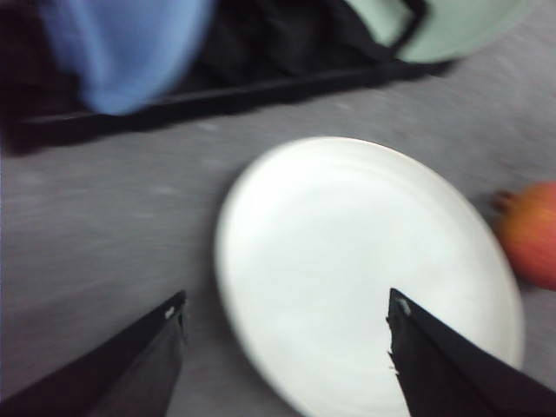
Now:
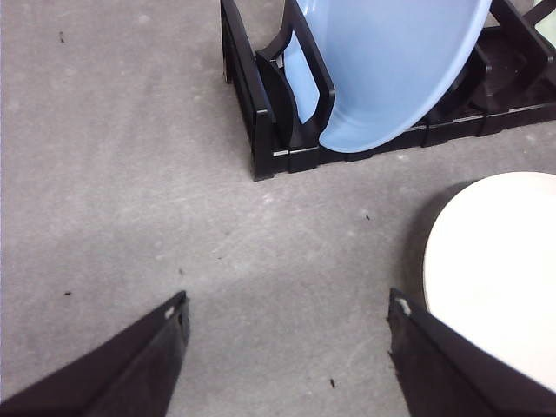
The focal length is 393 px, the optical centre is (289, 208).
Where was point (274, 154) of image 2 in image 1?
[32, 121]
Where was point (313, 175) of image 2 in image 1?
[93, 149]
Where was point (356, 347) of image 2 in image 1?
hidden
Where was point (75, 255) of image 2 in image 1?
out of view
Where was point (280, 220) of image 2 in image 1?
[46, 205]
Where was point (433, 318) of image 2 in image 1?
on the gripper
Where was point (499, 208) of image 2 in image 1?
[305, 176]
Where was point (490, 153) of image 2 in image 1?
[302, 121]
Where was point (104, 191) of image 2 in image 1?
out of view
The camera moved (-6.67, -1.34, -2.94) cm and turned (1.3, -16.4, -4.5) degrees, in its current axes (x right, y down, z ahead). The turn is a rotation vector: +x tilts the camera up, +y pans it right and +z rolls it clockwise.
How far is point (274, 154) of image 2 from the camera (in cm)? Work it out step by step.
Same point in image 1: (32, 121)
Lens distortion: small
Corrected for the turn = (32, 121) rotated by (-1.3, 16.4, 4.5) degrees = (177, 127)
Shift in x = 177 - 274 = -97 px
Pixels from centre = 177 - 289 = -112 px
Depth = (focal length * move right - pixels from centre * move ahead) / shift = (393 * (-6.67) - (-112) * (-2.94)) / (-97) = (-2621.31 - 329.28) / (-97) = -2950.59 / (-97) = 30.4 cm
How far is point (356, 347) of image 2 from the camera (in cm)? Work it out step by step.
Same point in image 1: hidden, so can't triangulate
Estimated depth: about 26.6 cm
